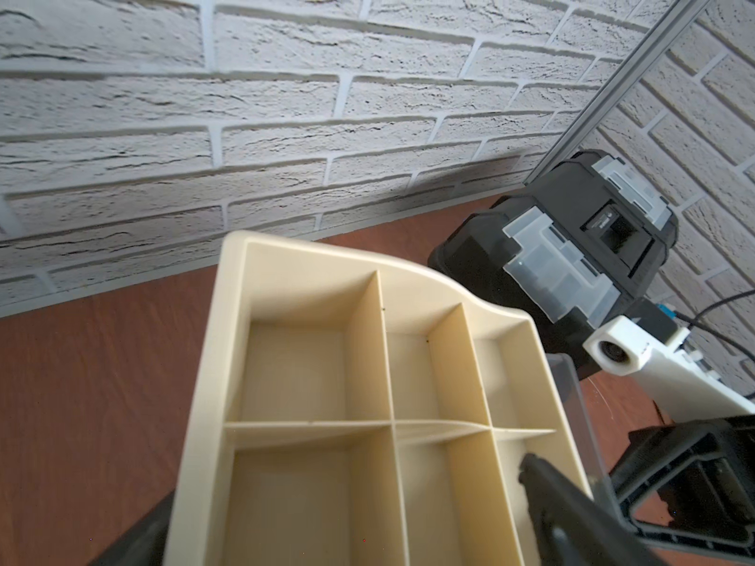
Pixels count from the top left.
[INFO] the black toolbox at pixel (566,245) sideways correction (cm; positive means right): 21.5
[INFO] jaw tips to the black toolbox at pixel (566,245) forward along the gripper's pointing direction (cm): 27.7
